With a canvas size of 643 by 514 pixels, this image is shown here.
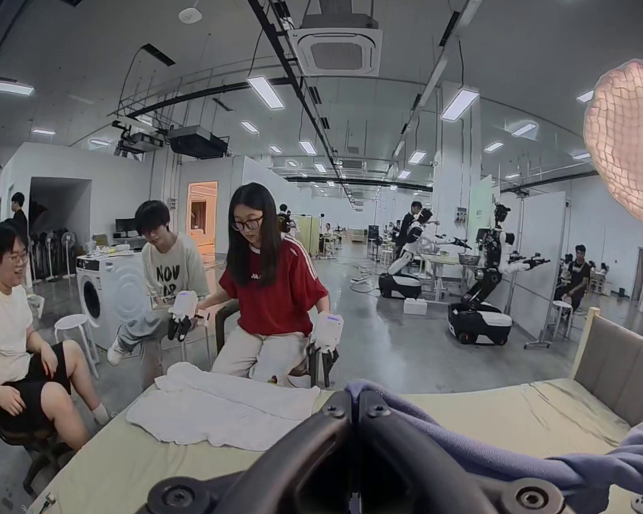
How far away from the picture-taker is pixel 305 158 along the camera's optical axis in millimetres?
7427

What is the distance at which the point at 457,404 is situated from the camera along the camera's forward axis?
2.474 ft

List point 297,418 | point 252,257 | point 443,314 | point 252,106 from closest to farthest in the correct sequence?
point 297,418, point 252,257, point 443,314, point 252,106

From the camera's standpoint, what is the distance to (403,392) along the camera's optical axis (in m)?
1.541

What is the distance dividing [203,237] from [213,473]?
7257mm

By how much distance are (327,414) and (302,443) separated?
1.8cm

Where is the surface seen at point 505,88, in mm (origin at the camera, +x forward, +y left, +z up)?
(3879, -3892, 3980)

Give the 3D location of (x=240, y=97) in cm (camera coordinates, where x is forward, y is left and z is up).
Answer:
(563.9, 217.9, 414.0)

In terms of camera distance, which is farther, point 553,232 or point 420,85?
point 420,85

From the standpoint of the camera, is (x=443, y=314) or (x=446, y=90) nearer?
(x=443, y=314)

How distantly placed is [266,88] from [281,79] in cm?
34.6

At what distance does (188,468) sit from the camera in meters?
0.465

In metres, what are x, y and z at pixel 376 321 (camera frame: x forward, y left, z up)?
(2.974, -0.661, -0.783)

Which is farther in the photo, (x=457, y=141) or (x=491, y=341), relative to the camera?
(x=457, y=141)

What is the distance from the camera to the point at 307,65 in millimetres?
2742

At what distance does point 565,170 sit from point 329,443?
352.82 inches

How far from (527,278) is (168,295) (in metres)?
3.635

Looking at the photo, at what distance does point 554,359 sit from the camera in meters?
1.684

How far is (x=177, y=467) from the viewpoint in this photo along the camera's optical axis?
0.459 meters

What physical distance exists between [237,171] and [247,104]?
184.5 centimetres

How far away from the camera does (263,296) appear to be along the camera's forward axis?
1.129m

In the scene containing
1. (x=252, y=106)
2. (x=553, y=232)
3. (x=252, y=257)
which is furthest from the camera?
(x=252, y=106)

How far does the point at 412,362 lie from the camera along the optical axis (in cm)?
195.7
